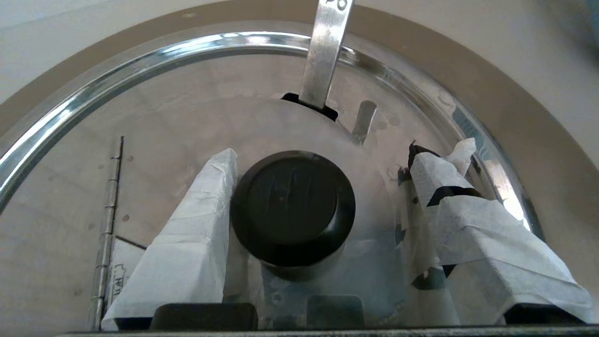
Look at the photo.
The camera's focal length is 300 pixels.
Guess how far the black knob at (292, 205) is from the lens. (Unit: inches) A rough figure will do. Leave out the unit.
4
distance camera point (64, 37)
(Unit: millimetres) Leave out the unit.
197
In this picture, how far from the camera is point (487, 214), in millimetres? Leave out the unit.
85
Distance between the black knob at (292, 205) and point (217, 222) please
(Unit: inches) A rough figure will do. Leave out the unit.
1
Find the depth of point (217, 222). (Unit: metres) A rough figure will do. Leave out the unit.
0.09
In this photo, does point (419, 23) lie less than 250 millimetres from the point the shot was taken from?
yes
